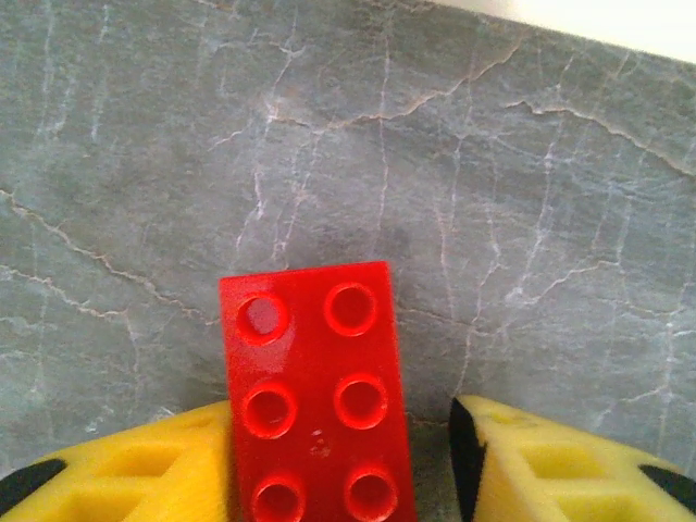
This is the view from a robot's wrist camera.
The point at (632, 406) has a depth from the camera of 0.096 m.
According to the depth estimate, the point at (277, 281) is 0.075 m from the camera.
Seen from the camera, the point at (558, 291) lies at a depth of 0.096 m.
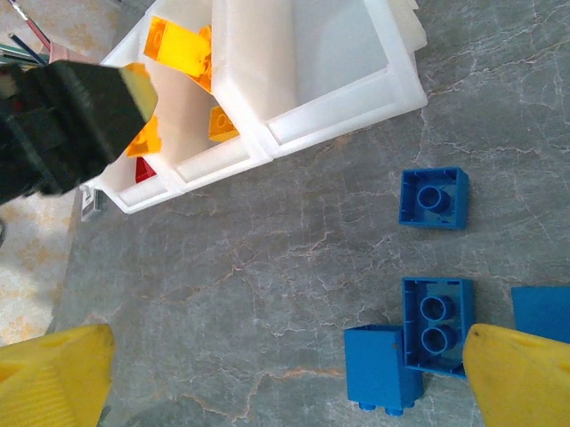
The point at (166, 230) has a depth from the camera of 0.411 m.
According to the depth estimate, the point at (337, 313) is 0.244 m from the camera.
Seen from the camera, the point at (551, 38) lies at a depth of 0.184 m.
